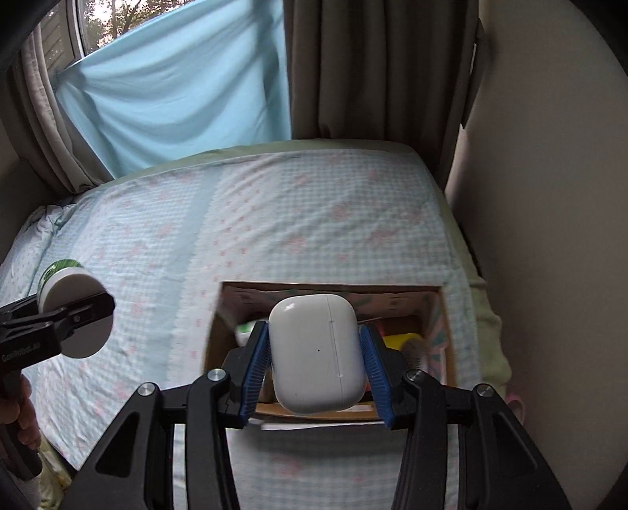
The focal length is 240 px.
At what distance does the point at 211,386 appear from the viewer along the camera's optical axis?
64mm

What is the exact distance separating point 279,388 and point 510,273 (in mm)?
631

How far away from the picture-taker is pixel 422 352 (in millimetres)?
299

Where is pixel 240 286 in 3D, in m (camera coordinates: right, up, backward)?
(-0.105, -0.045, -0.335)

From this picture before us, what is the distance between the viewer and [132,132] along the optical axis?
82.0 cm

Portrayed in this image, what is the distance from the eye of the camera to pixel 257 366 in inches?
3.34

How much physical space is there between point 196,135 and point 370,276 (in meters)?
0.974

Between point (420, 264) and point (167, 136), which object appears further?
point (167, 136)

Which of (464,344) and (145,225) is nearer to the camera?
(464,344)

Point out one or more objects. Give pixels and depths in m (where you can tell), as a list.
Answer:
- white earbud case (318, 353): 0.100 m
- open cardboard box (441, 314): 0.280 m
- bed (274, 218): 0.527 m
- blue cloth (175, 96): 0.730 m
- beige wall (552, 195)

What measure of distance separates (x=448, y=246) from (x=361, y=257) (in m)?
0.186

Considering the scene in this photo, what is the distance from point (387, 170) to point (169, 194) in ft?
2.068

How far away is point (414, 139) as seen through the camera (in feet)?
2.394

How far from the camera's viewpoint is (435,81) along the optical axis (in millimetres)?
521

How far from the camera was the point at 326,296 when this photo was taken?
0.120 m

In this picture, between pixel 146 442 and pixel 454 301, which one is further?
pixel 454 301

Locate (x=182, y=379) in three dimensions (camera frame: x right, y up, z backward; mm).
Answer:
(-231, -215, -341)

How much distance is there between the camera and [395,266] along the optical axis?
43.5cm
